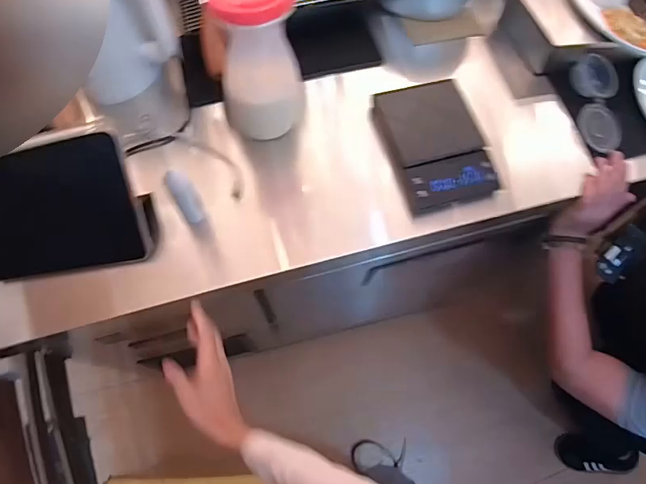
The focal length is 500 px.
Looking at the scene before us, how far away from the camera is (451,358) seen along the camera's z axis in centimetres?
131.1

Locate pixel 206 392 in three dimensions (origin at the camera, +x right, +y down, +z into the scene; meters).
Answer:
(-0.122, 0.157, 0.493)

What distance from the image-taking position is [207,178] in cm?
77.9

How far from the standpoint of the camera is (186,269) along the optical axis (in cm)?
67.2

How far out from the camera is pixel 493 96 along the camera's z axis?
2.382ft

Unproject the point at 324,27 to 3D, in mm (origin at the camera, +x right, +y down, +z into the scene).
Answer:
(4, -319, 685)

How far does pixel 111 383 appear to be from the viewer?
1.24 meters

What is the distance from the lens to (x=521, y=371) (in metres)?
1.30

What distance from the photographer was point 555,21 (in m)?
0.65

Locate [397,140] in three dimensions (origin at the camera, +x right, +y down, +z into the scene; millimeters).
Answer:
(99, -136, 646)

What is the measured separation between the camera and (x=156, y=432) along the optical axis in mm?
1240

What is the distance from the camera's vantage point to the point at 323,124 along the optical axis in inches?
43.55
